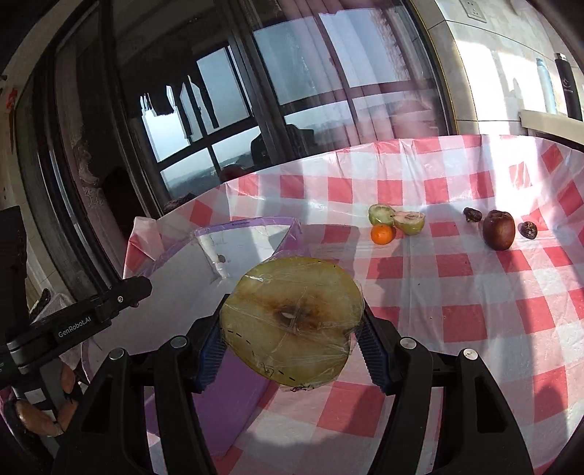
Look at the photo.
Operator: Based on this photo, what's the distance between point column 347, row 135 and point column 451, row 163 in metres?
Robot: about 0.357 meters
Operator: Where along the depth axis is point column 278, row 72, counting from the camera in metres?
Robot: about 0.483 meters
Operator: If you measured straight from point column 310, row 197 to point column 278, row 72 with a ruler, what would you get in metres?
Robot: about 0.370 meters
Operator: Any idea how far point column 245, row 56 is from point column 191, row 357 in metres?
Robot: about 0.652 meters
Operator: Please verify whether the lens is less than 0.1 meters from point column 191, row 357. Yes or no?
Robot: yes
